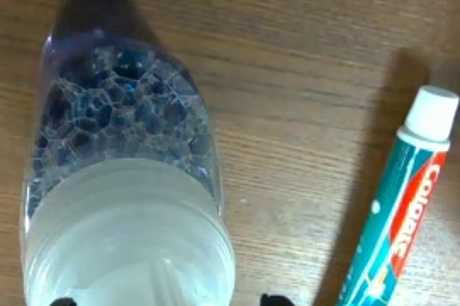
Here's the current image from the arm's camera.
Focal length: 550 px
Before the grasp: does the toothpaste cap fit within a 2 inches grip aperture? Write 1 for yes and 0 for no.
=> 1
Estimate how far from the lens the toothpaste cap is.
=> 9 inches
